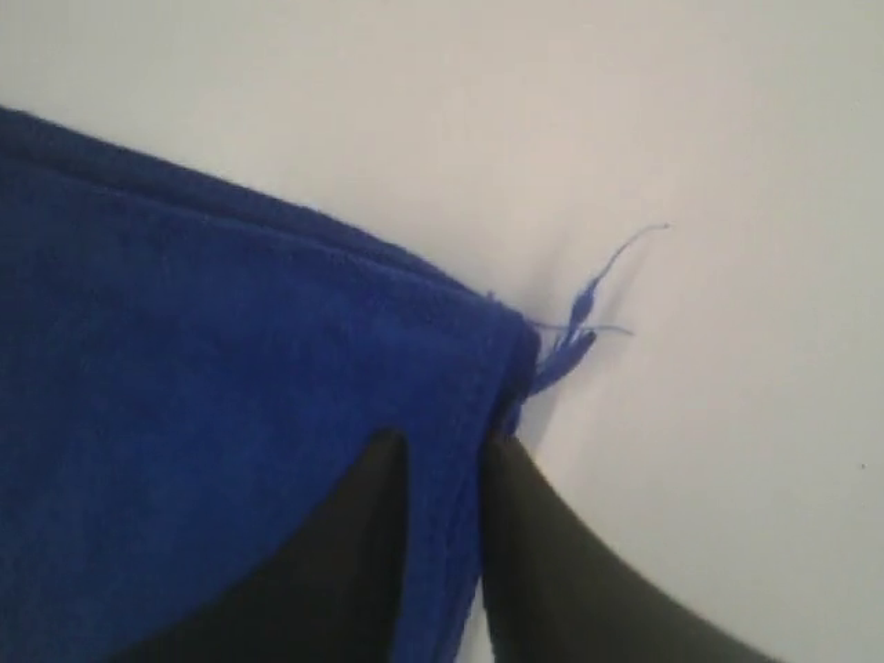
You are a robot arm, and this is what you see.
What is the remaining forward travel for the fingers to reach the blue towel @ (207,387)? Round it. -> approximately 6 cm
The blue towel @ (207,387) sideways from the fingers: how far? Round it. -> 6 cm to the left
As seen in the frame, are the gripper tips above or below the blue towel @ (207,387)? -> below
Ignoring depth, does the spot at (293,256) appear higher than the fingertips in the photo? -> yes
